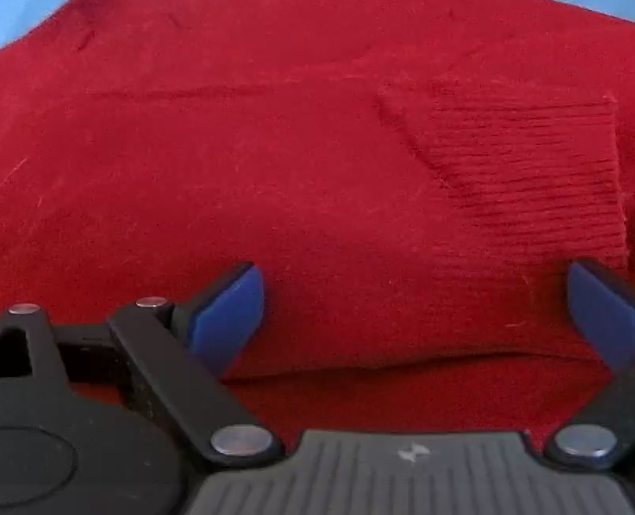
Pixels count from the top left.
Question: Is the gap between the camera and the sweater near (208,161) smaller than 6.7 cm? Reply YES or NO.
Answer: NO.

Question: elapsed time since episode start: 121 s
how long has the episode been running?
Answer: It's been running for 121 s.

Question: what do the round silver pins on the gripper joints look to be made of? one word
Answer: metal

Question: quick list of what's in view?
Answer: red knit garment, gripper with blue-padded fingers, bits of light blue surface

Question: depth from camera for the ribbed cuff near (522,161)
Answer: 12.5 cm.

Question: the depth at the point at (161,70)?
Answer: 19.2 cm.

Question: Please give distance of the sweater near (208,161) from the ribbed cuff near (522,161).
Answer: 7.9 cm.

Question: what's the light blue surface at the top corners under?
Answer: It's under the red garment.

